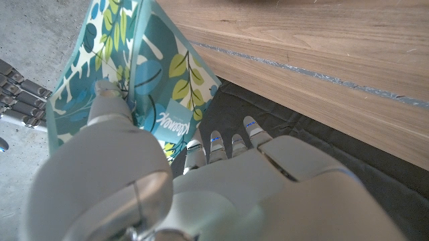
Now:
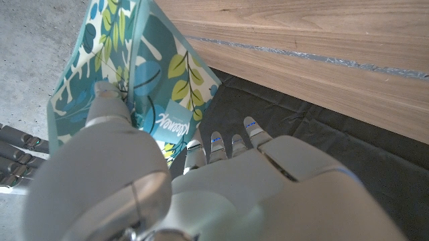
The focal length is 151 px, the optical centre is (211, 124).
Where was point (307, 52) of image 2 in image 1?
[297, 66]
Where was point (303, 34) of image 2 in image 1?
[295, 50]
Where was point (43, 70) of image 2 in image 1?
[40, 61]
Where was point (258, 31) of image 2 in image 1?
[254, 43]
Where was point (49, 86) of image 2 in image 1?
[44, 77]
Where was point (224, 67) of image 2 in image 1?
[222, 73]
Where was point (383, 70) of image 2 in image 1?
[362, 88]
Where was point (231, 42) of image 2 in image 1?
[229, 50]
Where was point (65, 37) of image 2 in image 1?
[65, 30]
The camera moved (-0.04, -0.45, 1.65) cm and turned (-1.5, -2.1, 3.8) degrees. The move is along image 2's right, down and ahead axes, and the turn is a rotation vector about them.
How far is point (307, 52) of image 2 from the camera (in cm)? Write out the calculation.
Same point in image 1: (297, 66)
Lens distortion: small, but non-square pixels can throw off triangulation
Estimated depth ≈ 32.3 cm
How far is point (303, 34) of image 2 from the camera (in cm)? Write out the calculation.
Same point in image 1: (295, 50)
Lens distortion: small, but non-square pixels can throw off triangulation
Estimated depth ≈ 28.4 cm
